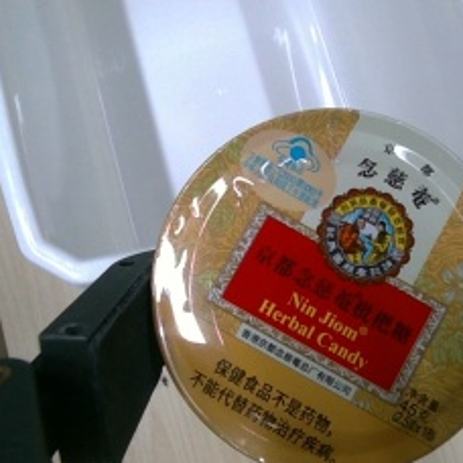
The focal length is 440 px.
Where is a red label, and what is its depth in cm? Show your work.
Pixel: (358, 321)
Opposite edges: (243, 255), (411, 351)
Size in pixels = sqrt((411 - 243)**2 + (351 - 255)**2) = 193 px
True size ~ 3.5 cm
Distance from the camera = focal length * true size / size in pixels = 440 * 3.5 / 193 = 8.0 cm
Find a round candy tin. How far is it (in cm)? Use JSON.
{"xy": [334, 267], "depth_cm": 8.0}
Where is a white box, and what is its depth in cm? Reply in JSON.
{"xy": [124, 82], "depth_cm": 28.4}
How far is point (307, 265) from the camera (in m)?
0.080
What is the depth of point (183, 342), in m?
0.079
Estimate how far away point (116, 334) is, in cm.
7.1
